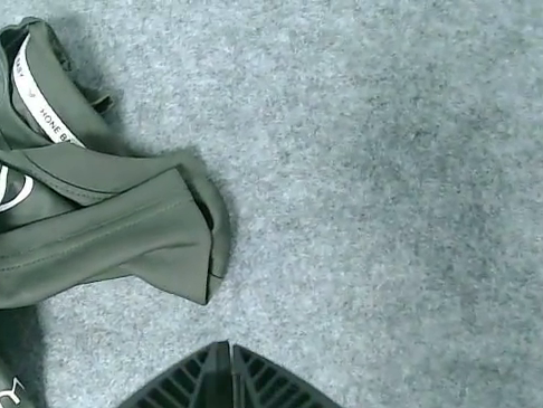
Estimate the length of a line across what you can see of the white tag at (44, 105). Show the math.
Actual span ≈ 4.7 cm
Opposite edges: (18, 52), (61, 140)
Span in pixels = √((61 − 18)² + (140 − 52)²) = 98 px
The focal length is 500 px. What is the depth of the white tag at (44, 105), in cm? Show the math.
Depth = focal length × actual span ÷ span in pixels = 500 × 4.7 ÷ 98 = 24.0 cm
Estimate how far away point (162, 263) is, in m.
0.25
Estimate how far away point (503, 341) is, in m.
0.27
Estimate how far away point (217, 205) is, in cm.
25.8
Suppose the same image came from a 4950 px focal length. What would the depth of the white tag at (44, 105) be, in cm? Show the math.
Depth = focal length × actual span ÷ span in pixels = 4950 × 4.7 ÷ 98 = 237.4 cm
